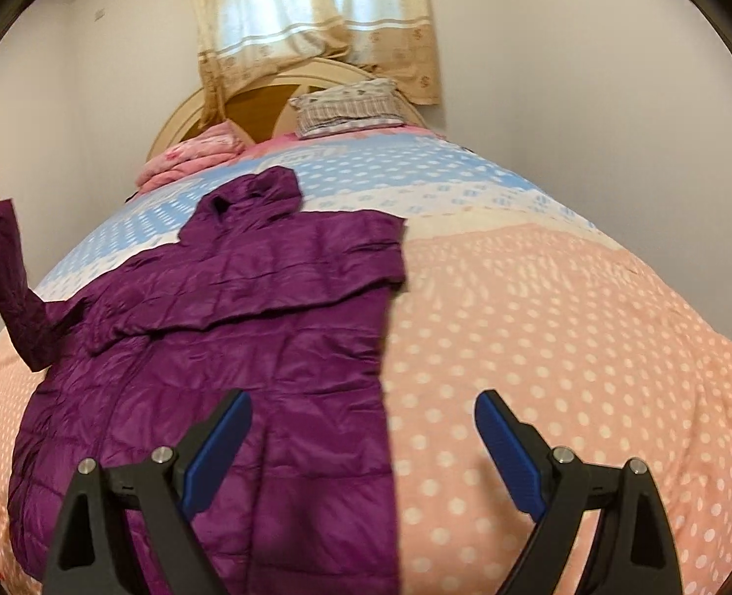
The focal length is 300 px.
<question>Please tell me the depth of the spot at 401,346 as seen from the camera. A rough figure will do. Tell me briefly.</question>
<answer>Looks like 0.22 meters.</answer>
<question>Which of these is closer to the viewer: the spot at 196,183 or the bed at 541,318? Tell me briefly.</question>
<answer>The bed at 541,318.</answer>
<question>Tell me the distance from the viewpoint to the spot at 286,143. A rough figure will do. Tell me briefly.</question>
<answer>Estimated at 1.28 meters.</answer>
